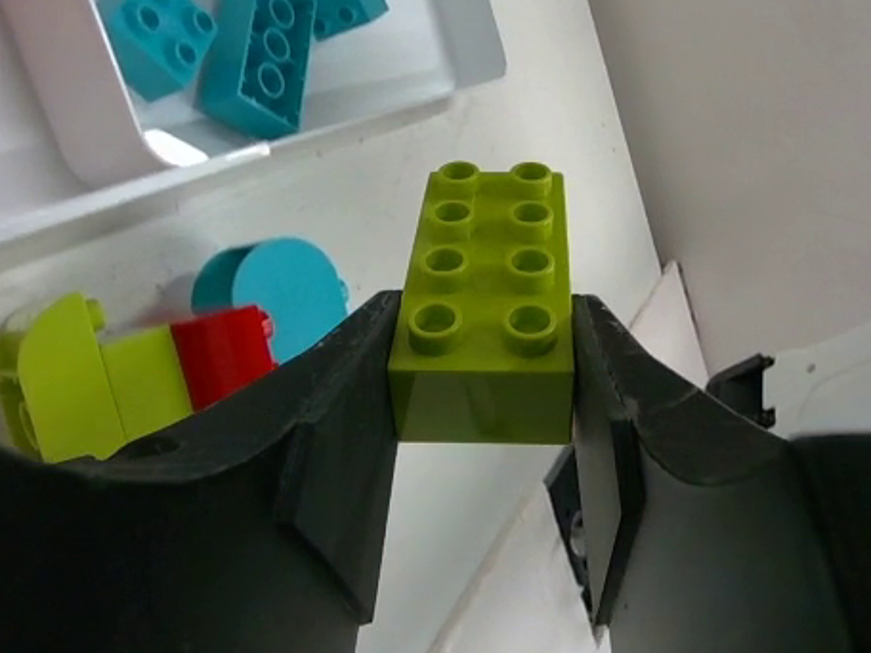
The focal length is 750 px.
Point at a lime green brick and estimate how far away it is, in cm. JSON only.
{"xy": [482, 346], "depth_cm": 12.7}
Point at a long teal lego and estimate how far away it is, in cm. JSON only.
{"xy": [253, 79], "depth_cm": 27.5}
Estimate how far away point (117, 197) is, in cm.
19.9
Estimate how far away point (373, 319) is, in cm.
12.4
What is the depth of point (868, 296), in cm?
74.1
